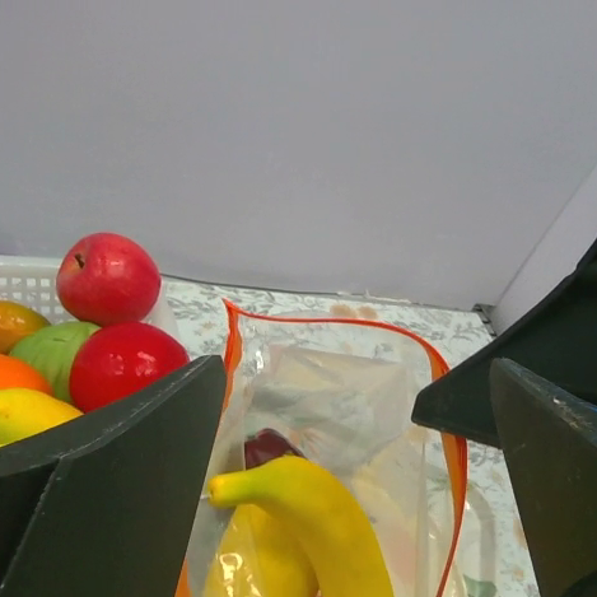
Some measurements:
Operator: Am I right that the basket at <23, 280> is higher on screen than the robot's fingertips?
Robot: Yes.
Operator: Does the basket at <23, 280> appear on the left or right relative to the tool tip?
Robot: Hmm, left.
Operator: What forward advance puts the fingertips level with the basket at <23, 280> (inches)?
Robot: About 8.2 inches, forward only.
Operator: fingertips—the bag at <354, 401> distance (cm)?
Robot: Approximately 44.3 centimetres.
